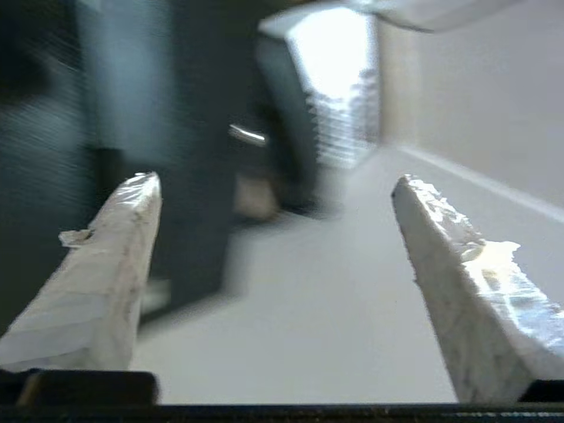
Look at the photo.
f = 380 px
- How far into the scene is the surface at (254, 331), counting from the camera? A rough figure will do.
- The depth is 16 in.
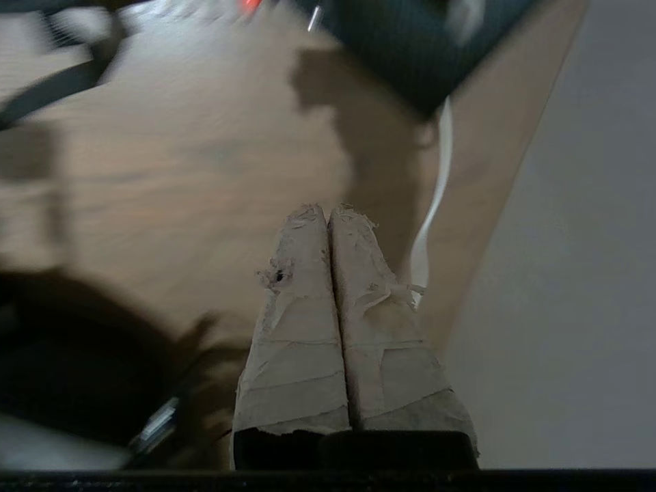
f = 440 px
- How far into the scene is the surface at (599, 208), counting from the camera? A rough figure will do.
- The depth is 19 in.
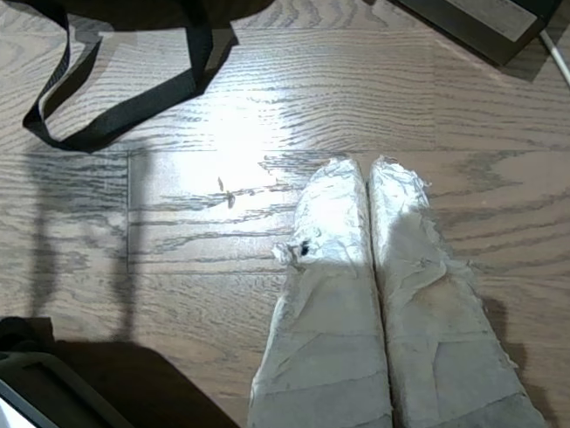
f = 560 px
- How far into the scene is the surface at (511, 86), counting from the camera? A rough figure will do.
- The depth is 23 in.
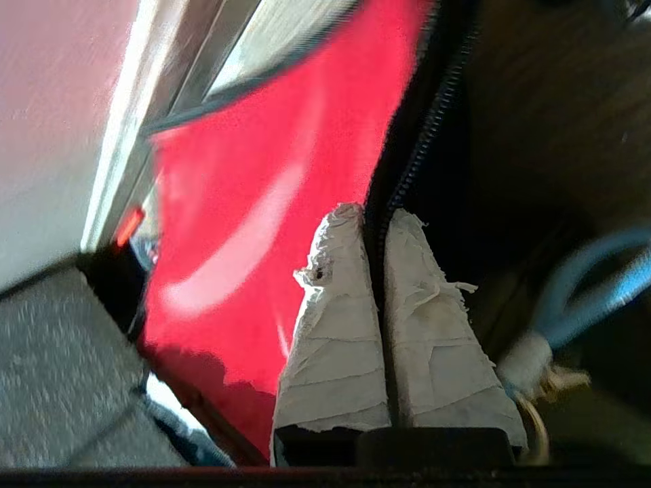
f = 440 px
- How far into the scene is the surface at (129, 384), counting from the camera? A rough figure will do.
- The depth is 28 in.
